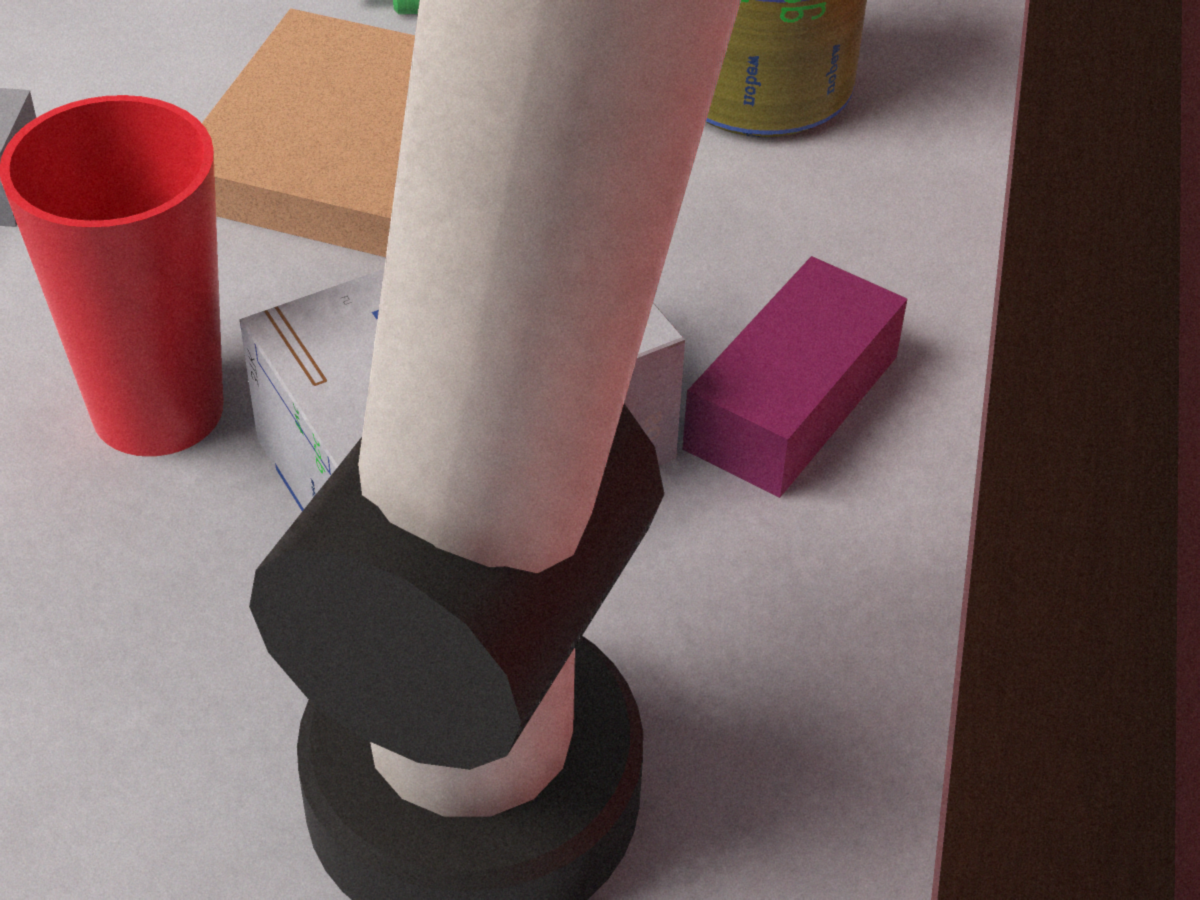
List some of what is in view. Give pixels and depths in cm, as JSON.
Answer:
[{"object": "cup", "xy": [130, 268], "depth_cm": 60.7}]

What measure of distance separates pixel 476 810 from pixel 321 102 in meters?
0.350

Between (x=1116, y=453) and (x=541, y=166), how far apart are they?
138.8 centimetres

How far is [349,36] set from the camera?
81.5 cm

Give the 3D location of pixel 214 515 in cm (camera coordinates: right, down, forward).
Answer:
(-13.1, 2.2, 66.2)

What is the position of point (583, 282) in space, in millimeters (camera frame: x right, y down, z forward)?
(-3, -33, 387)

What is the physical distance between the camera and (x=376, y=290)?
653 mm

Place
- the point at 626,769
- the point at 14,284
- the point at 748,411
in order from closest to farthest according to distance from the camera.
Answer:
the point at 626,769
the point at 748,411
the point at 14,284

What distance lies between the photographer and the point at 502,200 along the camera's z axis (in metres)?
0.369

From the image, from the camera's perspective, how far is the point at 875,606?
64.2 centimetres

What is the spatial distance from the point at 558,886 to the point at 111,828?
0.138 metres

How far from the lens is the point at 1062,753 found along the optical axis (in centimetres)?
145.9

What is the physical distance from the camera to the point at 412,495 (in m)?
0.447

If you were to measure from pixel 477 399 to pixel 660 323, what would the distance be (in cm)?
23.9

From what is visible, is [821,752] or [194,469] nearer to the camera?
[821,752]

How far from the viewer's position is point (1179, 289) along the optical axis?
5.964 ft

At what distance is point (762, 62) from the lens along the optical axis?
777mm

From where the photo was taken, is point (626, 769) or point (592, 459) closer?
point (592, 459)
